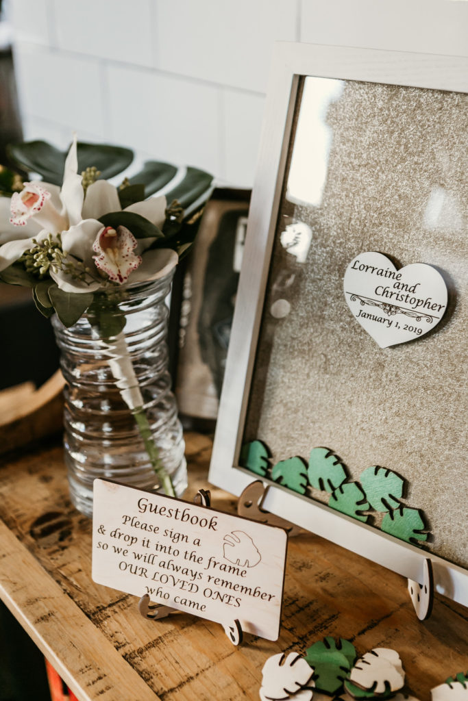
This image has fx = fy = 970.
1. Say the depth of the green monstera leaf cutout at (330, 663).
I'd estimate 67.5 cm.
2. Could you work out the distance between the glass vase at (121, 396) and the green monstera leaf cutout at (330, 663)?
My estimate is 28.1 cm.
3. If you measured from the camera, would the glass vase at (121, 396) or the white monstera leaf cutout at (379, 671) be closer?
The white monstera leaf cutout is in front.
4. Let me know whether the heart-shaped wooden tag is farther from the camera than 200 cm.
nope
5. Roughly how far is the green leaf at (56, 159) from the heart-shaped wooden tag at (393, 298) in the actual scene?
~35.0 cm
